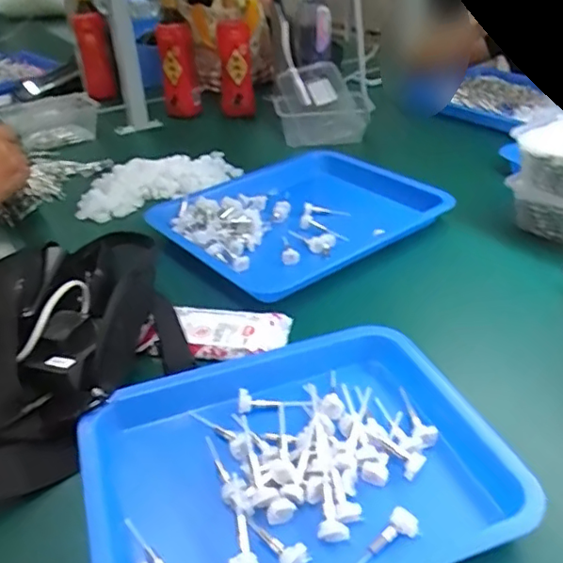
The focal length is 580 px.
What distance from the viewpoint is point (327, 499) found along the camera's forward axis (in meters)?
0.396

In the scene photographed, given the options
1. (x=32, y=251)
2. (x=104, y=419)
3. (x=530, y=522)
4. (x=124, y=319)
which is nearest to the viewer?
(x=530, y=522)

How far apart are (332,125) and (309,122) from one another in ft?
0.241

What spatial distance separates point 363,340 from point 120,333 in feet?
0.704

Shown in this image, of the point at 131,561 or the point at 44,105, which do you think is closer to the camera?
the point at 131,561

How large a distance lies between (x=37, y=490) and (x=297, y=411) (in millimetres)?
205

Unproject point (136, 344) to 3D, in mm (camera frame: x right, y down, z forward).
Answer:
(-135, 58, 545)

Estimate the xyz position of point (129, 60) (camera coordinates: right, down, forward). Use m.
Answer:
(-0.269, -0.390, 1.032)

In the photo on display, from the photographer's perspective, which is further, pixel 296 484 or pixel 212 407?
pixel 212 407

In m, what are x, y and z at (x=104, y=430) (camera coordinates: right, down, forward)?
(-0.137, 0.115, 0.449)

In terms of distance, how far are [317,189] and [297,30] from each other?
19.41 inches

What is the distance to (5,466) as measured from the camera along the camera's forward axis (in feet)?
1.431

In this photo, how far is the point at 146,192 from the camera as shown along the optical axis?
83.3 centimetres

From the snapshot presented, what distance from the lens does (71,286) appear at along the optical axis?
1.681ft

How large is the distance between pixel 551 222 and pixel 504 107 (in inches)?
20.50

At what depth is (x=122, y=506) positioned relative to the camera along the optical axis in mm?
407

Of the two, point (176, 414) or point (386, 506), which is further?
point (176, 414)

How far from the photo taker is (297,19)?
49.55 inches

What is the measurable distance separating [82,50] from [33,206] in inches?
23.31

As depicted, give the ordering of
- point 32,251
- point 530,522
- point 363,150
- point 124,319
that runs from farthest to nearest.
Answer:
point 363,150 → point 32,251 → point 124,319 → point 530,522

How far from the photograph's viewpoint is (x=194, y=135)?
115.8cm

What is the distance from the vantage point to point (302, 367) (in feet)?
1.681

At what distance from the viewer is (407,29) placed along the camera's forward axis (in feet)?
5.112
